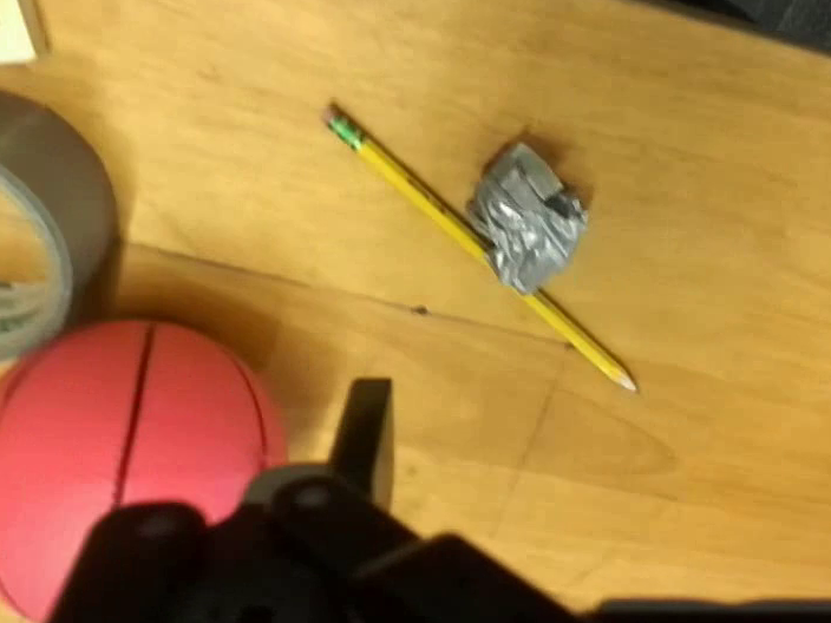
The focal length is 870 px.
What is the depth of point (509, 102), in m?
0.32
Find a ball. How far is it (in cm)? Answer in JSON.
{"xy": [126, 419], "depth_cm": 29.3}
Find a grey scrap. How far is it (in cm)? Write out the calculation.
Position in the image: (525, 210)
Endpoints: (482, 177), (564, 265)
Span in the image = √((564 - 482)² + (265 - 177)²) = 120 px
Real span ≈ 4.5 cm
Distance = focal length × real span / span in the image = 870 × 4.5 / 120 = 32.6 cm
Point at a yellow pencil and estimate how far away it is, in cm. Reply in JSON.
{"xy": [373, 153], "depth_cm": 32.3}
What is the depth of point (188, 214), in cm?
34.3
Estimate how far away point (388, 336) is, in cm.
37.4
